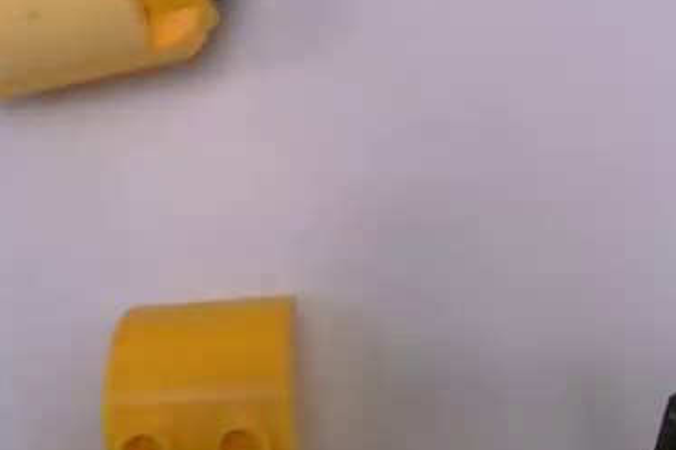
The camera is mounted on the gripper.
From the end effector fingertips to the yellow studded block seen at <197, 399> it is 0.9 in.
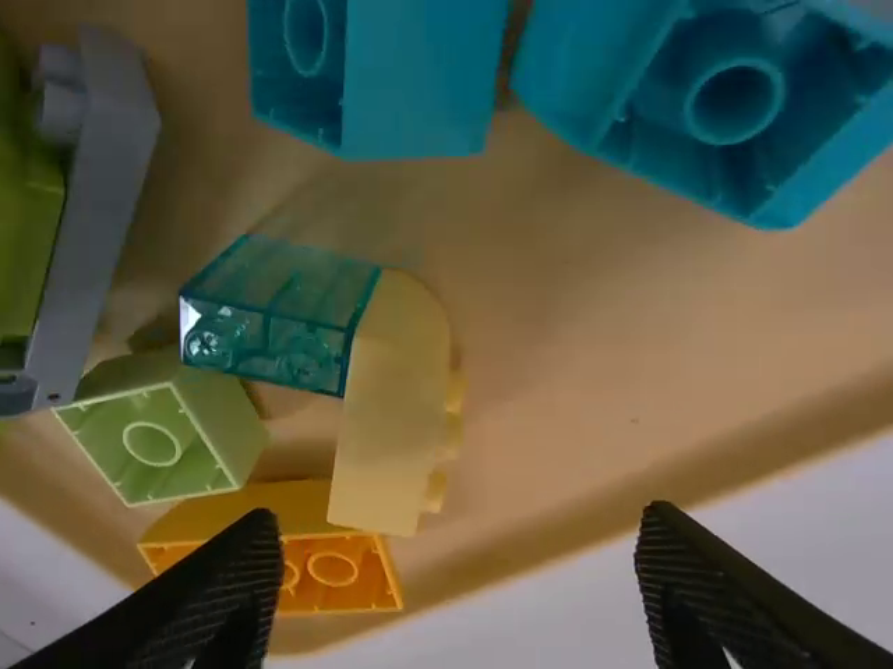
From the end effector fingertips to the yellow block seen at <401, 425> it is 0.9 in.
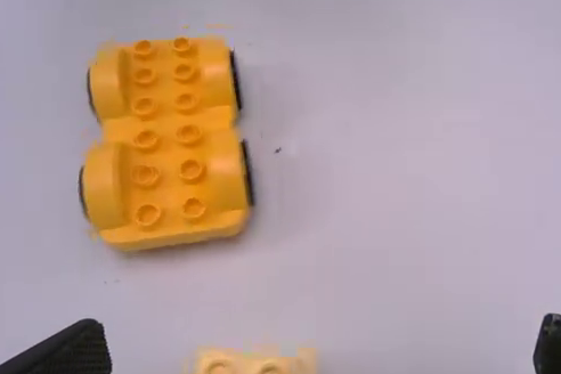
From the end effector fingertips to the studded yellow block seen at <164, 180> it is 3.8 in.
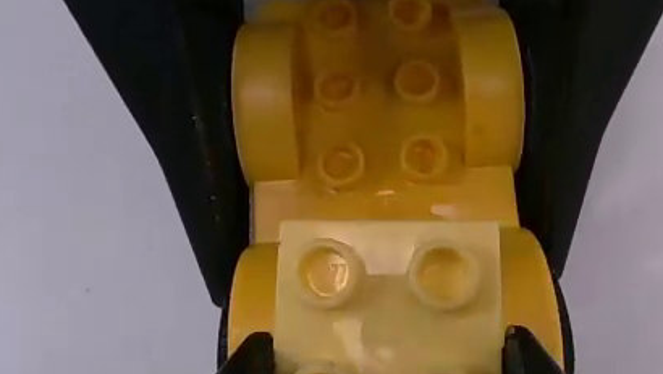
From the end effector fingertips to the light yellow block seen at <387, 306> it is 0.5 in.
